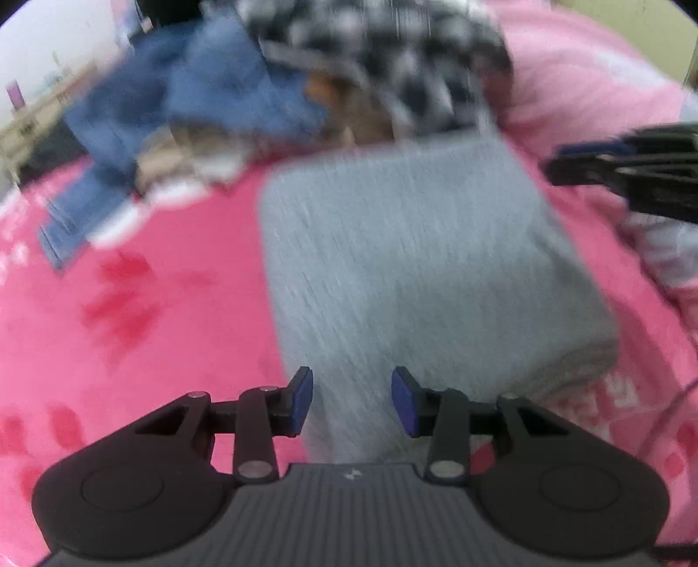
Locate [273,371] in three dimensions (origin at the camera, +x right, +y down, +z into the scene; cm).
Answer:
(-5.6, 5.5, 23.3)

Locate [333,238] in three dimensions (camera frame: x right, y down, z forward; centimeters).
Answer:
(-1.1, -4.2, 22.9)

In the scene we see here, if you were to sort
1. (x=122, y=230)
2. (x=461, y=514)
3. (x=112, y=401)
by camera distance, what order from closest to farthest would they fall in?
(x=461, y=514)
(x=112, y=401)
(x=122, y=230)

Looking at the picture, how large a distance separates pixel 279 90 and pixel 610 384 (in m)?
0.443

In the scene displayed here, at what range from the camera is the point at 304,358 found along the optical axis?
0.666 ft

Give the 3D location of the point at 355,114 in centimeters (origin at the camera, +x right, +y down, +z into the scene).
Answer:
(0.7, -20.1, 31.6)

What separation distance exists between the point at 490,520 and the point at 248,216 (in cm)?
32.3

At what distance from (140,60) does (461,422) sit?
1.559ft

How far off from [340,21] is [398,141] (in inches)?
5.94

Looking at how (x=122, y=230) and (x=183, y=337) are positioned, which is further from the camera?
(x=122, y=230)

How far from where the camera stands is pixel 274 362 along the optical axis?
236mm

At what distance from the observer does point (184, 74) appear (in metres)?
0.278

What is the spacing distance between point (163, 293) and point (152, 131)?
0.224m

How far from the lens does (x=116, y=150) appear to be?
0.994 ft

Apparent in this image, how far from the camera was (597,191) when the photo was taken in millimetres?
297

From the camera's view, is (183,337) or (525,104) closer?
(183,337)

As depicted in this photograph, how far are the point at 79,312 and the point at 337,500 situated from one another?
0.347 meters

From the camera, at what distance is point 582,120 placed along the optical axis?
267mm

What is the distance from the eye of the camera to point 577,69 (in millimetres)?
243

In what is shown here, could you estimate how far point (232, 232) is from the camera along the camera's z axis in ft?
0.992

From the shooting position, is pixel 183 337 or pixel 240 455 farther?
pixel 183 337

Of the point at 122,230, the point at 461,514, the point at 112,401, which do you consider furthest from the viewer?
the point at 122,230

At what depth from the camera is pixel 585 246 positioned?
29.9 cm
